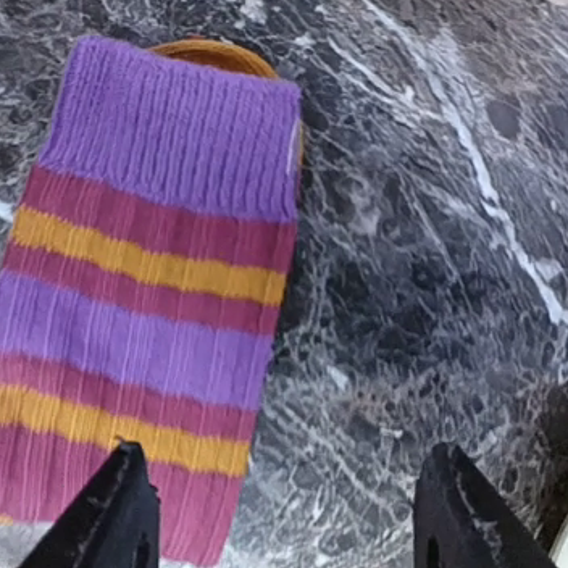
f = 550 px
By how much should the gripper move forward to bring its tips level with the fabric located at (141,288) in millimetres? A rough figure will do.
=> About 75mm
Figure out whether the fabric located at (141,288) lies left or right of the hand.
=> Left
